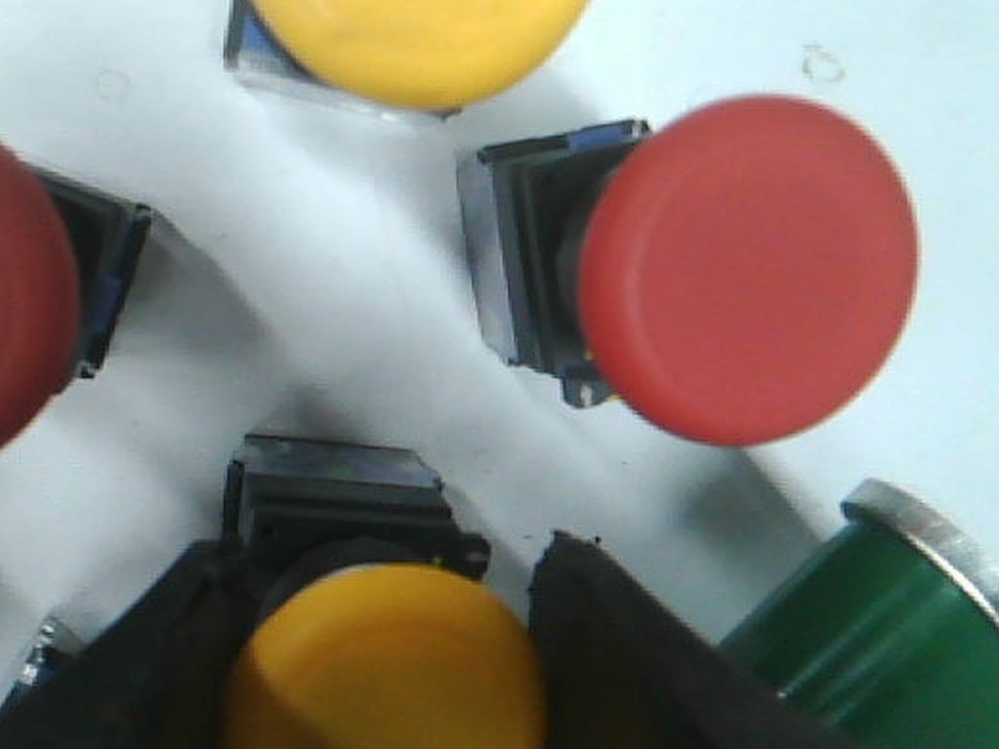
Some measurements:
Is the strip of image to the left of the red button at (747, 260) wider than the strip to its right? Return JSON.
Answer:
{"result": "yes"}
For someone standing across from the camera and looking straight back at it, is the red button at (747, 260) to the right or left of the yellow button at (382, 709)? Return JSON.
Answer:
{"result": "left"}
